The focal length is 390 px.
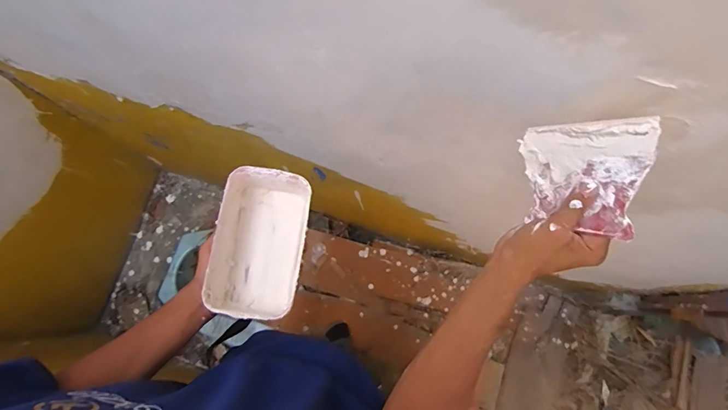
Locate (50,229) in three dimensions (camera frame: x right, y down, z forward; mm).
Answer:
(-876, 69, 1096)

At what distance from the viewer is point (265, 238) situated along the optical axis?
0.57 m

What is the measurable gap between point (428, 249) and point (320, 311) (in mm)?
453

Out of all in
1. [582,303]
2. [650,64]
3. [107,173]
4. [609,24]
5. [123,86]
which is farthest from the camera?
[582,303]

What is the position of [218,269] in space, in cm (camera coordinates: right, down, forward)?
(-18.2, 8.0, 49.1)

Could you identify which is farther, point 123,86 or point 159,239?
point 159,239

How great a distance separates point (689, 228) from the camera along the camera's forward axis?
0.63 meters

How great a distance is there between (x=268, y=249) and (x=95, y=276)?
1.02m

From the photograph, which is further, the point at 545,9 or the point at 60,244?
the point at 60,244

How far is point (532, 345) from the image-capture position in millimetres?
1410

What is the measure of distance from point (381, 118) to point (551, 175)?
0.827 feet

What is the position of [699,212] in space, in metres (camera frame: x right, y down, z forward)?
(0.487, 0.011, 0.569)

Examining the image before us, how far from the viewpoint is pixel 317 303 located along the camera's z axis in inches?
54.88

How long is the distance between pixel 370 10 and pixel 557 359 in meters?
1.42

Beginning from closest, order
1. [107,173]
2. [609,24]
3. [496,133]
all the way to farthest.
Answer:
[609,24]
[496,133]
[107,173]

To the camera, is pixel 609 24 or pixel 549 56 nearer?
pixel 609 24

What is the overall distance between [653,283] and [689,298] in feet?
0.26

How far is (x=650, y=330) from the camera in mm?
1415

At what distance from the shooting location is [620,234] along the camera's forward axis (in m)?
0.34

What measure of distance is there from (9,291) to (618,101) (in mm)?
1358

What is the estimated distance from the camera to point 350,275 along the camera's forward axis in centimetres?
141.3

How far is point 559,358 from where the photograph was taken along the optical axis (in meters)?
1.38

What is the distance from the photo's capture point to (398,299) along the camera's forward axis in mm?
1451
